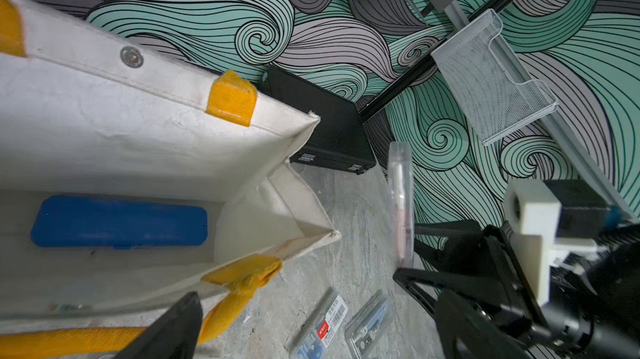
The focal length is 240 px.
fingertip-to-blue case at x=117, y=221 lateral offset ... left 22.1 cm
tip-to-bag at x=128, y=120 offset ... left 14.4 cm; up 3.2 cm; forward 11.3 cm
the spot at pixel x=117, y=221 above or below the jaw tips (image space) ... above
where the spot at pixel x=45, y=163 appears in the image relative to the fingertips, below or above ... above
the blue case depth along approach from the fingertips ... 14.5 cm
